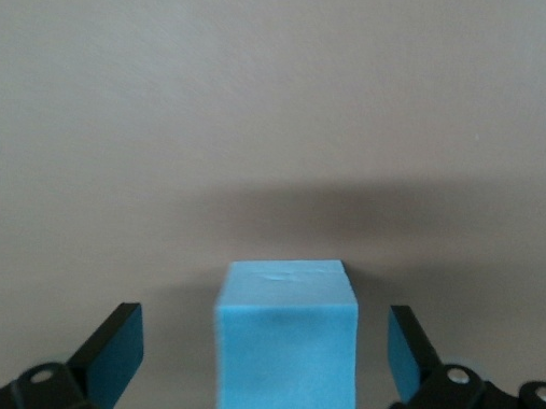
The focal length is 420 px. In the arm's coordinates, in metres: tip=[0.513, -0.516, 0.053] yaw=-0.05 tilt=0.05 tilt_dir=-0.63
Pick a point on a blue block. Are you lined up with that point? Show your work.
Blue block: pixel (285, 334)
Where the gripper would land: (267, 302)
Error right in the image ≈ 0.008 m
Error up in the image ≈ -0.012 m
Image right, in the arm's axes = (cos(yaw), sin(yaw)) = (cos(-0.05), sin(-0.05)) = (0.999, -0.050)
Image up, in the arm's axes = (-sin(yaw), cos(yaw)) = (0.050, 0.999)
Move = error right × image right + error up × image up = 0.008 × (0.999, -0.050) + (-0.012) × (0.050, 0.999) = (0.007, -0.012) m
Goal = tip + move = (0.513, -0.516) + (0.007, -0.012) = (0.520, -0.528) m
Distance to move = √(0.007² + (-0.012)²) = 0.014 m
Lined up (within 0.02 m)? 0.014 < 0.02, so yes
